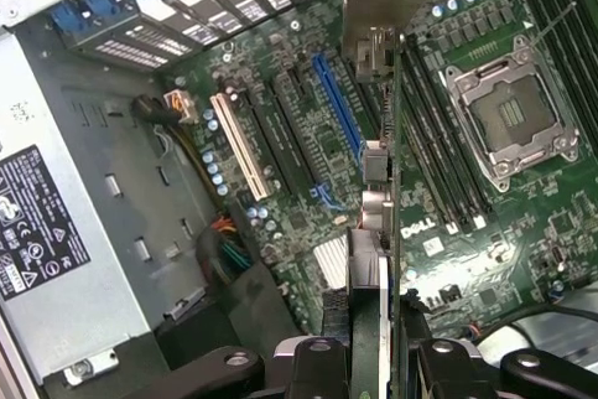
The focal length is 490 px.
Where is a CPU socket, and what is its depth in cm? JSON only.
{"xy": [514, 122], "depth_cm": 36.4}
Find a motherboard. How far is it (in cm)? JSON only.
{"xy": [539, 184], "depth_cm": 36.7}
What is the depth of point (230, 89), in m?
0.37
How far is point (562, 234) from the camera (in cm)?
36.7
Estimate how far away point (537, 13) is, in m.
0.36
